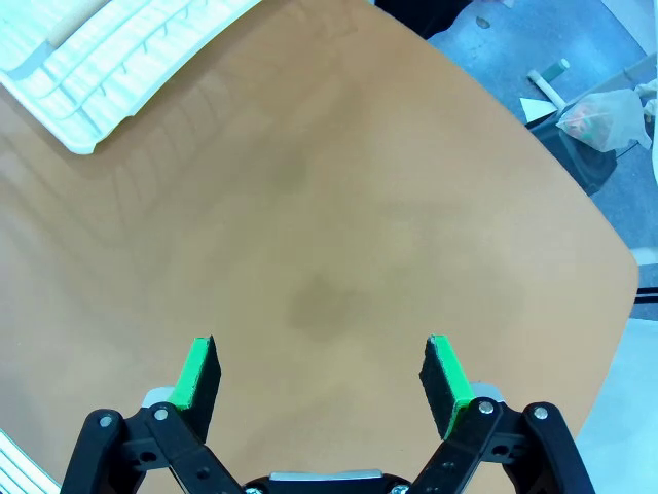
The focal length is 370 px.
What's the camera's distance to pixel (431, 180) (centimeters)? roughly 34.4 cm
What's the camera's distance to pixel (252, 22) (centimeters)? roughly 32.8 cm
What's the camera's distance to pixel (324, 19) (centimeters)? roughly 34.4 cm
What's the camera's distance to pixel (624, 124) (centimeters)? roughly 75.7 cm
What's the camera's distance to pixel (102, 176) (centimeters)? roughly 28.5 cm
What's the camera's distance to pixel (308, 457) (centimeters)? roughly 29.4 cm
